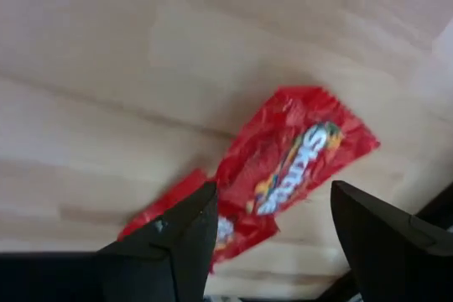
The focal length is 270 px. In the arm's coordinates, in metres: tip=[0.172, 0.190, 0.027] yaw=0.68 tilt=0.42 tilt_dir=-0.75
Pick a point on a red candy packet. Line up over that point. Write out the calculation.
Red candy packet: pixel (303, 137)
Spot straight below the gripper: (278, 168)
Gap right in the picture ≈ 0.010 m
Gap up in the picture ≈ 0.014 m
Picture right, in the arm's axes = (cos(yaw), sin(yaw)) = (cos(0.68), sin(0.68)) = (0.778, 0.629)
Picture up, in the arm's axes = (-sin(yaw), cos(yaw)) = (-0.629, 0.778)
Move = gap right × picture right + gap up × picture up = 0.010 × (0.778, 0.629) + 0.014 × (-0.629, 0.778) = (-0.001, 0.017) m
New position = tip + move = (0.172, 0.190) + (-0.001, 0.017) = (0.171, 0.207) m
Length of the move = √((-0.001)² + 0.017²) = 0.017 m
Lined up to begin with (within 0.02 m)? 0.017 < 0.02, so yes
